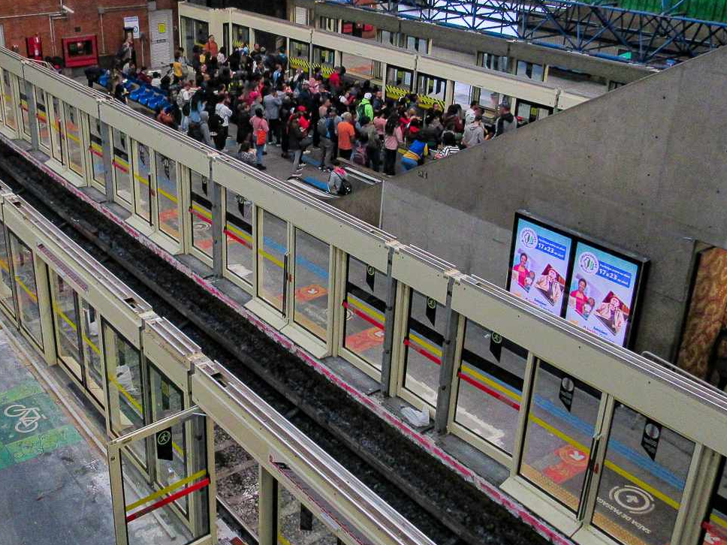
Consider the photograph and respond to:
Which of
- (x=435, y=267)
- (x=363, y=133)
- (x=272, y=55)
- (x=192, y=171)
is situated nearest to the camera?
(x=435, y=267)

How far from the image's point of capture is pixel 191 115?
18.6m

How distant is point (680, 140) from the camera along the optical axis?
404 inches

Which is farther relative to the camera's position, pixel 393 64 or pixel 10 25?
pixel 10 25

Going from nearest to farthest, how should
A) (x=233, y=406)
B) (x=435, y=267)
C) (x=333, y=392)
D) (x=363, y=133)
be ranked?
(x=233, y=406)
(x=435, y=267)
(x=333, y=392)
(x=363, y=133)

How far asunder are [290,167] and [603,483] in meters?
12.3

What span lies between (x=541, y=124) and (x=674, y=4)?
6140 millimetres

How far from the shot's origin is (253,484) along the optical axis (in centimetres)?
933

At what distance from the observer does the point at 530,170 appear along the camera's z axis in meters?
12.1

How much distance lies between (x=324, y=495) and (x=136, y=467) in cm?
337

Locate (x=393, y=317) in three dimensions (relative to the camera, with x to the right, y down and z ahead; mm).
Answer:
(344, 548, 10211)

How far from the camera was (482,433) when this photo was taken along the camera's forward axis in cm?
1008

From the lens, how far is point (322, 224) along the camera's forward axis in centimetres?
1065

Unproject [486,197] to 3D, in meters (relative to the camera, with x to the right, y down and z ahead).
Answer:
(1.83, -1.13, 12.88)

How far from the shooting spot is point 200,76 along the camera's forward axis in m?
23.7

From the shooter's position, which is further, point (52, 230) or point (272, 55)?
point (272, 55)

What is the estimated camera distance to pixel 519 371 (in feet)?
36.4

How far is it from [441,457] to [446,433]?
0.32 metres

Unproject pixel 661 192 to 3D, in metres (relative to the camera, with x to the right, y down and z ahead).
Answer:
(3.59, -0.97, 10.60)

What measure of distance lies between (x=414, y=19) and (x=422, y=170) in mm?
12589

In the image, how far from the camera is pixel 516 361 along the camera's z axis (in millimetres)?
11561

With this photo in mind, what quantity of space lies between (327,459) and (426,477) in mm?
4093

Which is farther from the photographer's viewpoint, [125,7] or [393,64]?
[125,7]
